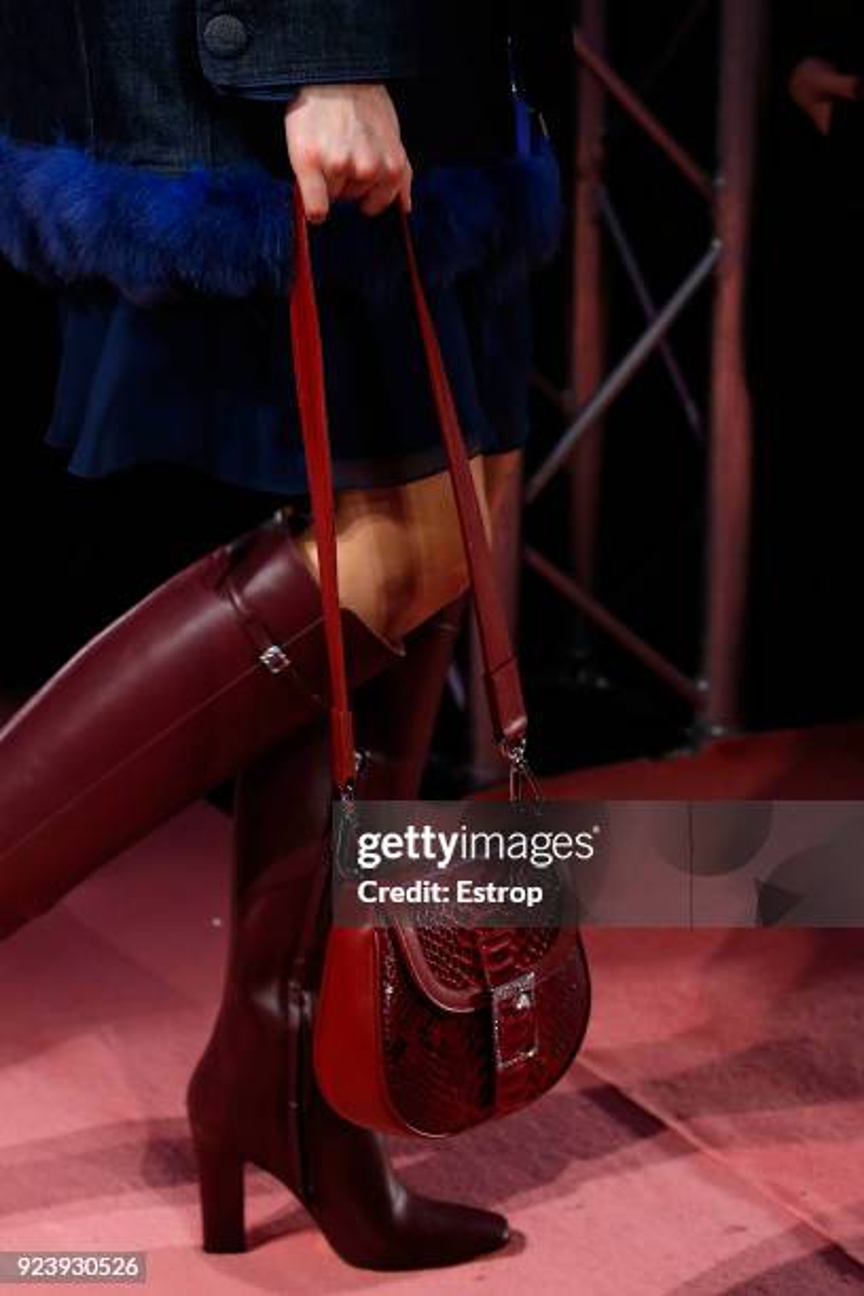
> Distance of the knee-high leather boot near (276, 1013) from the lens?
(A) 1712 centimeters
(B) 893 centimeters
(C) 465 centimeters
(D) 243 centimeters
(D) 243 centimeters
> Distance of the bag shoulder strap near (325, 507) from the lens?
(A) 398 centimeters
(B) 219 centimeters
(B) 219 centimeters
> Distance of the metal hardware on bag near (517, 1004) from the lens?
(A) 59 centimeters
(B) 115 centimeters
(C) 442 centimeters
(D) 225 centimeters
(D) 225 centimeters
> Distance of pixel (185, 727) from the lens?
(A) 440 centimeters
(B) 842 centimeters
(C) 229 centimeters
(C) 229 centimeters
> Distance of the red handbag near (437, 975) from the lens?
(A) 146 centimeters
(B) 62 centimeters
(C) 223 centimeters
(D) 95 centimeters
(C) 223 centimeters
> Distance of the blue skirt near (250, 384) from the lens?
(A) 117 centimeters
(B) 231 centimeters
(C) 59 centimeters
(B) 231 centimeters
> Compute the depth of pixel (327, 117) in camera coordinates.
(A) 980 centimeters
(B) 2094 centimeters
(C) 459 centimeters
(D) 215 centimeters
(D) 215 centimeters
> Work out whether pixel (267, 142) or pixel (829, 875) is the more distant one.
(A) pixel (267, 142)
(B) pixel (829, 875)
(B) pixel (829, 875)
